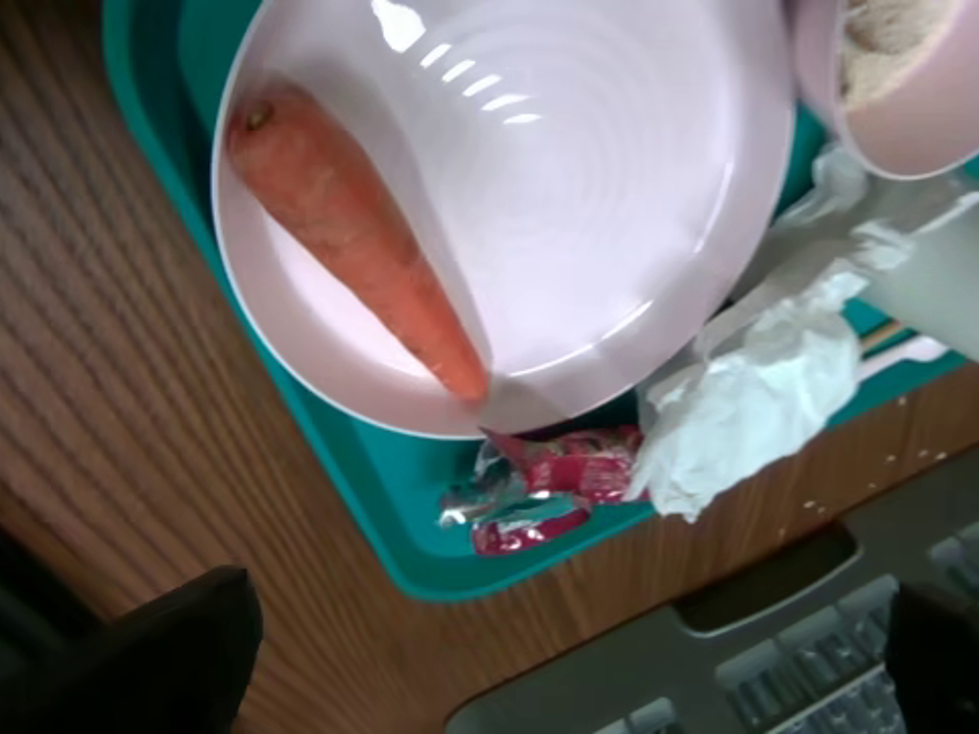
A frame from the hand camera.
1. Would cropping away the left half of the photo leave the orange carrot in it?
no
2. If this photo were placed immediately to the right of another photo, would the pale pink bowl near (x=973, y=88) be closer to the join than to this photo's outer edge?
no
